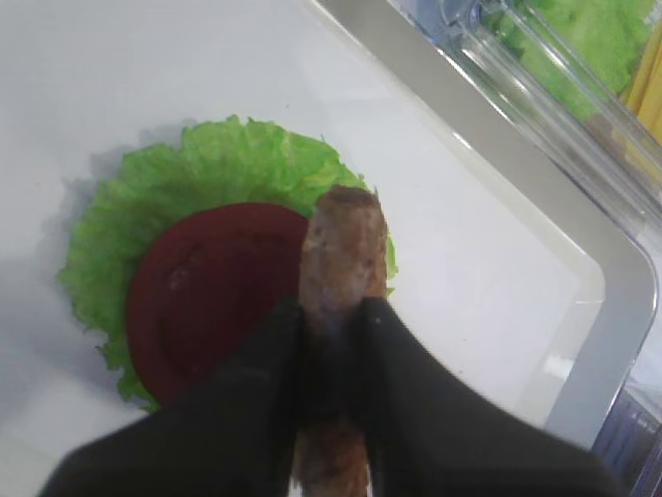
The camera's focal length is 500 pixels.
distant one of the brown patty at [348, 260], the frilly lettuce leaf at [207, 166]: the frilly lettuce leaf
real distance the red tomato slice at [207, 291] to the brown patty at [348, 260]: 0.075 m
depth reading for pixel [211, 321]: 0.175 m
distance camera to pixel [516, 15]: 0.183 m
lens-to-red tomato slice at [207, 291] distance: 0.174 m
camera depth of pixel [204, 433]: 0.062 m
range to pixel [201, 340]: 0.173 m
